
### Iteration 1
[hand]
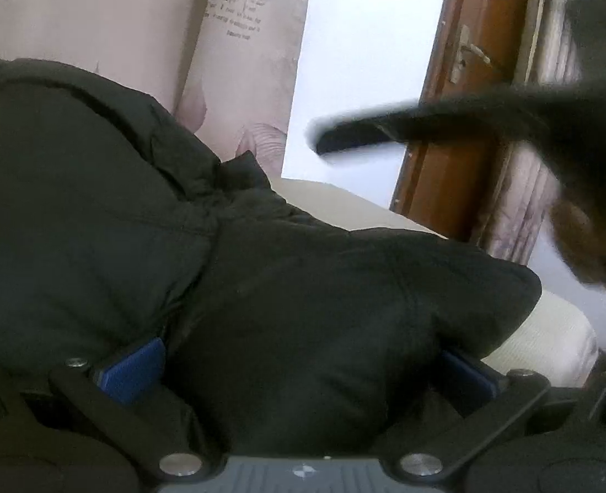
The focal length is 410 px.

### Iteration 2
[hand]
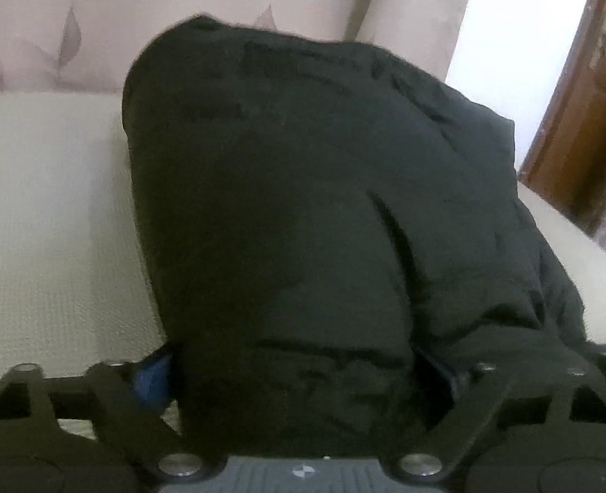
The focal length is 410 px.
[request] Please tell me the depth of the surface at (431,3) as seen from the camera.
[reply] 60.0 cm
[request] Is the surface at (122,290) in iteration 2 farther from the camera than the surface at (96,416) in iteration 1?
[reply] yes
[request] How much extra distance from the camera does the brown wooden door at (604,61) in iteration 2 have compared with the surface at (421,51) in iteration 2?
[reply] 24.9 cm
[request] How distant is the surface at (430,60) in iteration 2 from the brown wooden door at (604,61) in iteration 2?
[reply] 73.8 cm
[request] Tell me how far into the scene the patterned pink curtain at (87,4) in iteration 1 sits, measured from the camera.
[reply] 45.8 cm
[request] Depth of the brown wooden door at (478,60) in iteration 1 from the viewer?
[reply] 113.4 cm
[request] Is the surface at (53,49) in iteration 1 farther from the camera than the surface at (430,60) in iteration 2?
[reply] no
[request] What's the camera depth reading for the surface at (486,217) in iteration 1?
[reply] 141.1 cm
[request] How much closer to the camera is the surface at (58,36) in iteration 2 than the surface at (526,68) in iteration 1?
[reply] 81.2 cm
